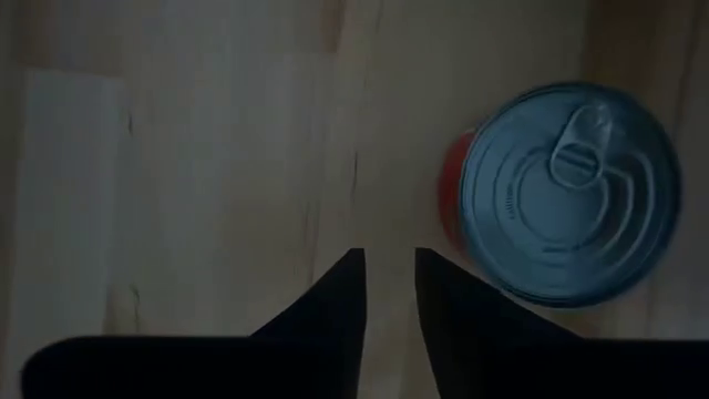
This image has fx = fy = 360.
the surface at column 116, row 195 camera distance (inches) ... 6.2
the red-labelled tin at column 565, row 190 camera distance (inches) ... 5.4
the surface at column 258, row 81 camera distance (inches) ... 6.2
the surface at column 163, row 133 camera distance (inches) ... 6.2
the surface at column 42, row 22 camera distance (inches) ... 6.0
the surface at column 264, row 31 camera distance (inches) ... 6.2
